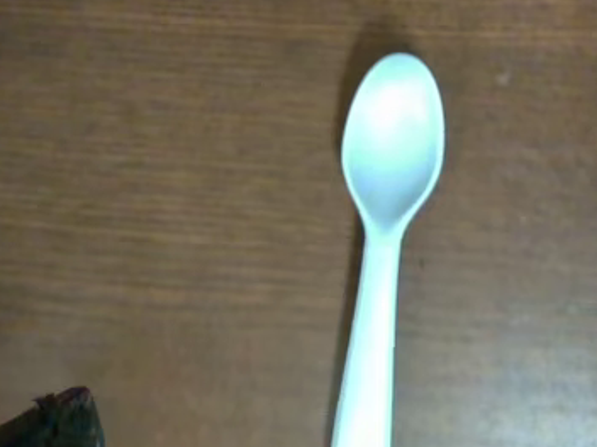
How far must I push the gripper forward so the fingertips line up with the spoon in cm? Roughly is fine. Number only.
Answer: 10
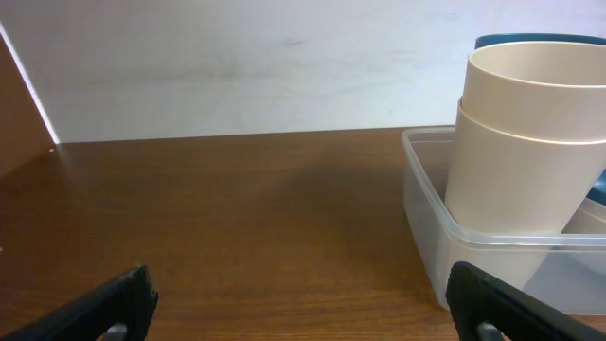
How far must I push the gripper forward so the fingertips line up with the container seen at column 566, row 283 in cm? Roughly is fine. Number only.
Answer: 10
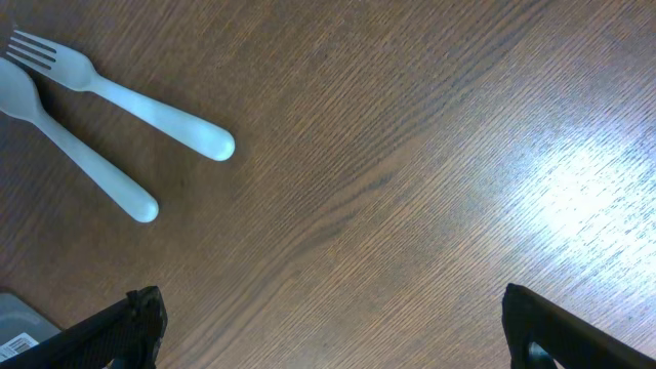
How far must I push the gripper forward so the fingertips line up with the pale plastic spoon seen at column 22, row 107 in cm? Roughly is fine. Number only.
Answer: 16
